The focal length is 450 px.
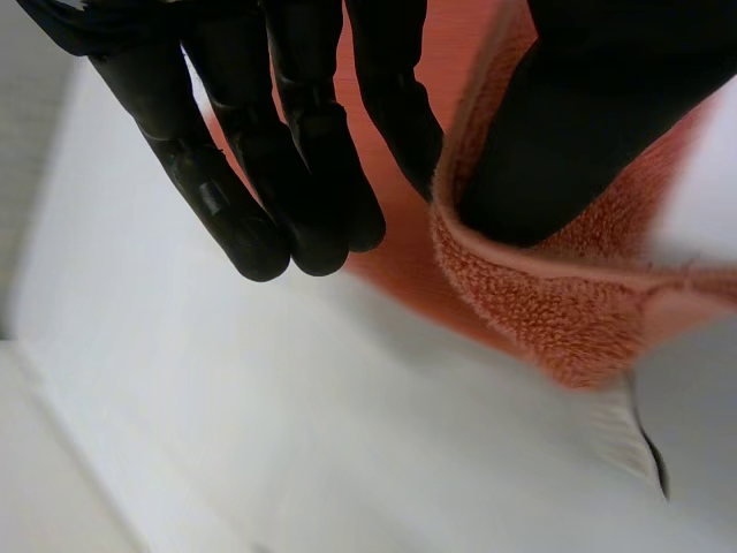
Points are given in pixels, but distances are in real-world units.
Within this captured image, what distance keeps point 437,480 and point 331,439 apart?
0.055 meters

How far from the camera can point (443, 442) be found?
18.0cm

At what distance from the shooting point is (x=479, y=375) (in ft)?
0.583

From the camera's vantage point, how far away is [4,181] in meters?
0.516

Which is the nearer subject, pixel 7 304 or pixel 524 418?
pixel 524 418

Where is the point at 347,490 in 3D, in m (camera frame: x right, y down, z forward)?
(-0.010, 0.094, 0.202)

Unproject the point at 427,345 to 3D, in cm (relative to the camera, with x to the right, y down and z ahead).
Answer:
(2.4, 2.7, 19.0)

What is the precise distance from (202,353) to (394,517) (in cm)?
16.6

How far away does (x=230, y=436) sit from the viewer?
0.860 feet

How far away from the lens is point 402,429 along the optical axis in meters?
0.189

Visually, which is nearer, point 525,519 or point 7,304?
point 525,519

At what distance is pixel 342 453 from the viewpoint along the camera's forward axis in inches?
8.10

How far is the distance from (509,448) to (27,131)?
607 millimetres

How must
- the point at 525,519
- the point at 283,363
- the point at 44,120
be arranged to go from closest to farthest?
the point at 525,519 → the point at 283,363 → the point at 44,120

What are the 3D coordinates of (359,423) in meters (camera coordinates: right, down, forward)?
(-0.004, 0.064, 0.201)

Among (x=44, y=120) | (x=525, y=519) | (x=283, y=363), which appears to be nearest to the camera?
(x=525, y=519)

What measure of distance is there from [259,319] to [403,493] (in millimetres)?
119

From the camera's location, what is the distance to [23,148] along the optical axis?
1.693 ft

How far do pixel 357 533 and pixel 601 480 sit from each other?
0.107m

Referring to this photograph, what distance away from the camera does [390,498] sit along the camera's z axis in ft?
0.617

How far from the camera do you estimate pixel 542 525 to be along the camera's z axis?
0.530 feet

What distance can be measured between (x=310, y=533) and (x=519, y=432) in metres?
0.117

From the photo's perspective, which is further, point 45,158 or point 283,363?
point 45,158
